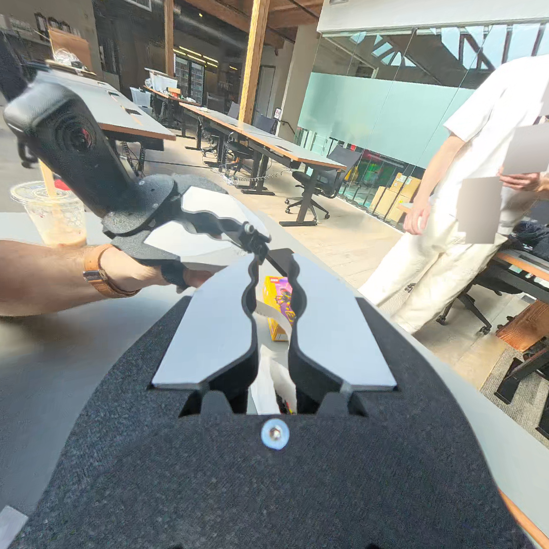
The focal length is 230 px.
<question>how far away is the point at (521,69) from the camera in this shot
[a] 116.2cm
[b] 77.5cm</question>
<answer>b</answer>
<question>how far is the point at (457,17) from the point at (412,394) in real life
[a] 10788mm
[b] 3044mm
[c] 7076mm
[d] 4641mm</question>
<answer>d</answer>
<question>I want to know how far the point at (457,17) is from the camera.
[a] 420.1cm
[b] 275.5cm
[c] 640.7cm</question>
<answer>b</answer>
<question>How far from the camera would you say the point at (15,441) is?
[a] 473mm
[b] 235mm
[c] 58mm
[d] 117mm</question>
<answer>b</answer>
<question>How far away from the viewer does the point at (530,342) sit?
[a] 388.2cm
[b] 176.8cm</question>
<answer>b</answer>
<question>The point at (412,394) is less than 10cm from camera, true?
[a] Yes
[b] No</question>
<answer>a</answer>
